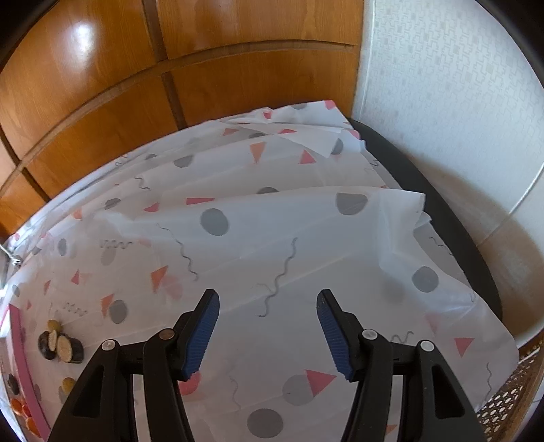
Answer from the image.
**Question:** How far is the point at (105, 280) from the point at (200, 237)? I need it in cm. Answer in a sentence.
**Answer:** The direct distance between the point at (105, 280) and the point at (200, 237) works out to 15.0 cm.

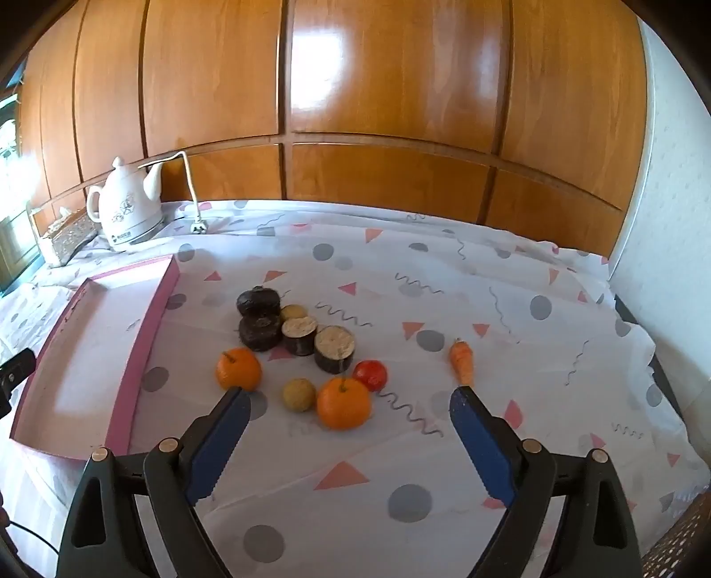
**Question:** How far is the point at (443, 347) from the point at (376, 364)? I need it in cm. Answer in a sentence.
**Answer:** The direct distance between the point at (443, 347) and the point at (376, 364) works out to 8.9 cm.

